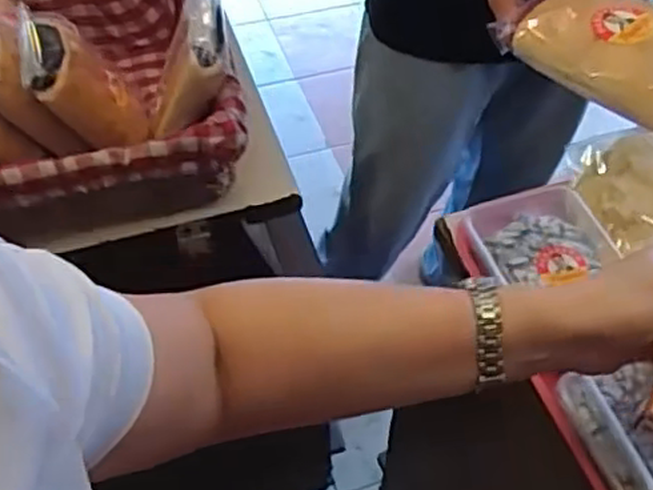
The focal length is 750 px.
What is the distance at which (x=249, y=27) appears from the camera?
95.21 inches

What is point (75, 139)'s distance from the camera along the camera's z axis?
716mm

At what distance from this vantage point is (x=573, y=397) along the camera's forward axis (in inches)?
23.12

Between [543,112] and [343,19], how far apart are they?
1.28m

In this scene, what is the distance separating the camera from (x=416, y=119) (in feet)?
3.53

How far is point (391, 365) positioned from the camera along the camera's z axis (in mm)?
443

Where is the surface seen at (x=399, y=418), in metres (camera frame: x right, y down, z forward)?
(0.135, 0.316, 1.367)

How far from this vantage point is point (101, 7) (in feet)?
2.85

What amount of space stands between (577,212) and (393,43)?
438 millimetres

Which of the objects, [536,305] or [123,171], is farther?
[123,171]

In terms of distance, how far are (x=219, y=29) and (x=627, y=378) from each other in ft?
1.50

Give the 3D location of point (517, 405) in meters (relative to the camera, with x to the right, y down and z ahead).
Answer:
(0.336, 0.280, 1.299)

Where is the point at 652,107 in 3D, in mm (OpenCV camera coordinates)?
(223, -94, 500)

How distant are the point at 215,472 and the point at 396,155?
2.175ft

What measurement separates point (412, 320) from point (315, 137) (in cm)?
161.5

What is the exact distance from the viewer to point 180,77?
0.68m

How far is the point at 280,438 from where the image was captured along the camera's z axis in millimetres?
1353

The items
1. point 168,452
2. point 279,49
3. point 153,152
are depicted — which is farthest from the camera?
point 279,49

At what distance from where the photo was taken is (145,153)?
2.221ft

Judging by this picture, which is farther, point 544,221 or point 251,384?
point 544,221

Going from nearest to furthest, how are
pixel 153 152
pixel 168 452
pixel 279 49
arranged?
pixel 168 452, pixel 153 152, pixel 279 49

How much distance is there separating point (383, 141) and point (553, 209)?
1.494 ft
